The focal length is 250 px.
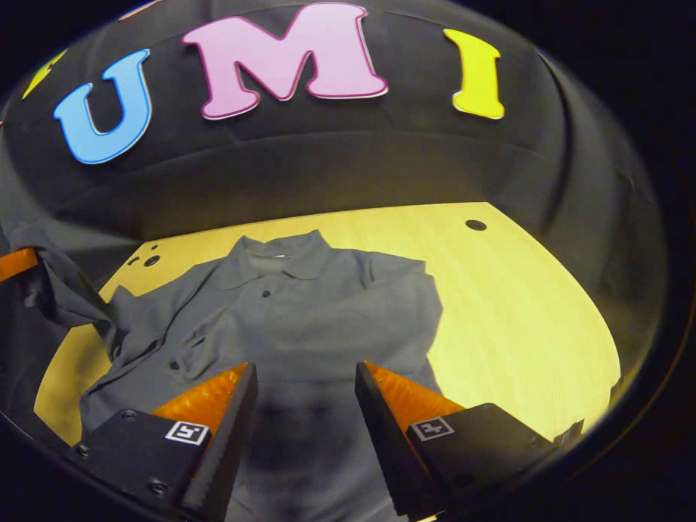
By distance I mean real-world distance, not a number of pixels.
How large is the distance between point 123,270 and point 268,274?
18.62 inches

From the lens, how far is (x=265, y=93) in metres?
0.323

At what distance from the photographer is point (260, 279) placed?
40.8 centimetres

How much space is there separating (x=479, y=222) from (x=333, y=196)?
13.95 inches

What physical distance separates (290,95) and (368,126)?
166mm

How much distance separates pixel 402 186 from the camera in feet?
1.812

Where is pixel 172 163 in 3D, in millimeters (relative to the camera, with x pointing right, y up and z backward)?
(-363, 248, -383)

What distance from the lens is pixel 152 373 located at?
22.7 cm

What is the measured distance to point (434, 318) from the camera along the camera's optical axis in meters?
0.234

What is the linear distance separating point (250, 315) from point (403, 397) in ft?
0.964

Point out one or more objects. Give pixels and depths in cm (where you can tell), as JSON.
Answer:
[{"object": "wooden table", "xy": [512, 304]}, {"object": "grey collared shirt", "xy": [300, 304], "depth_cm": 35.5}]

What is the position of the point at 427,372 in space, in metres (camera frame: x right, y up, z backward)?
(0.087, -0.128, -0.219)

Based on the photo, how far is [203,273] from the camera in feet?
1.376

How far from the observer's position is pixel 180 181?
0.426m

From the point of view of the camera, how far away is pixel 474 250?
0.419 metres

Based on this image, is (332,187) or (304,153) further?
(332,187)

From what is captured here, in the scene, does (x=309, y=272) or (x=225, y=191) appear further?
(x=225, y=191)
